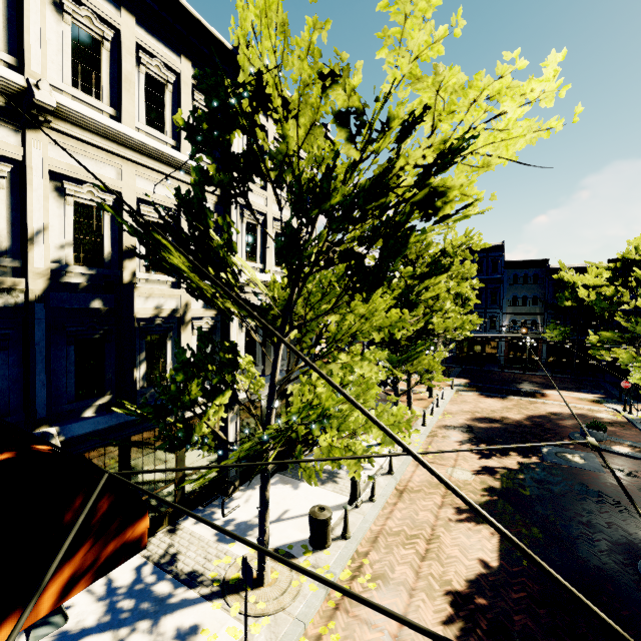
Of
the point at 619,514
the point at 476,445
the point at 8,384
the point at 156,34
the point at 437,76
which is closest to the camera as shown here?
the point at 437,76

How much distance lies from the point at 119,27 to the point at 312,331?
8.44m

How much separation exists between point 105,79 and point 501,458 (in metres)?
18.6

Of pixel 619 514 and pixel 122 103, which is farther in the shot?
pixel 619 514

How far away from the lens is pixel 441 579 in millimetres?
7656

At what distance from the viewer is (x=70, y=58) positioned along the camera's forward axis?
6805mm

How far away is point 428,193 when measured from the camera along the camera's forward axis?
6035 millimetres

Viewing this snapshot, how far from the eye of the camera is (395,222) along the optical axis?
216 inches

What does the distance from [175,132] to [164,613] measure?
38.0 feet

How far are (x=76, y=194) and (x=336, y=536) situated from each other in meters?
10.6

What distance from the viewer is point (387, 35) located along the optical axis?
13.2 feet

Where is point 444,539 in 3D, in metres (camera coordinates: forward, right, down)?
(8.99, 3.47, 6.14)

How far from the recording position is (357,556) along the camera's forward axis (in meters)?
8.32

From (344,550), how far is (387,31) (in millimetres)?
10488

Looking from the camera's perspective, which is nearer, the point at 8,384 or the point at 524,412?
the point at 8,384

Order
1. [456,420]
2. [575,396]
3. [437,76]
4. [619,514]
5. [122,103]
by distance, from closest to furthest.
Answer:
1. [437,76]
2. [122,103]
3. [619,514]
4. [456,420]
5. [575,396]

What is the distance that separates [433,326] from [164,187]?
12.0 metres

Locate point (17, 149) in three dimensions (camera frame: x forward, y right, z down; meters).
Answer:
(6.00, -5.67, -3.19)

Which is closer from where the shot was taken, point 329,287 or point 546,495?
point 329,287

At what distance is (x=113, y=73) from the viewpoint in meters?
7.58

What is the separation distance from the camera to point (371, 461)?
6.11 meters

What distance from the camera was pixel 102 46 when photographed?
7.32 meters

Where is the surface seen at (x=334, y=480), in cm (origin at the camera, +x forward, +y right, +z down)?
(1173, 50, 585)
